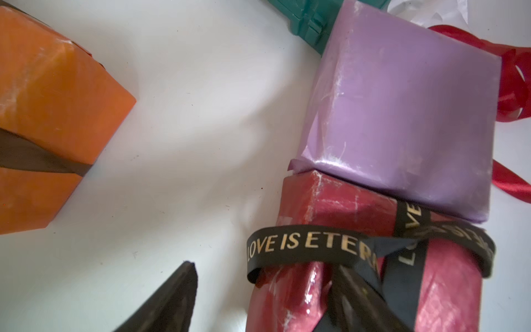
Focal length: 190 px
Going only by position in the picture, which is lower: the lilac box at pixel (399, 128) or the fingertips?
the fingertips
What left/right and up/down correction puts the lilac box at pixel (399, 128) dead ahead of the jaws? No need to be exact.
96 mm right, 50 mm up
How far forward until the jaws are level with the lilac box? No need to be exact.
67 mm
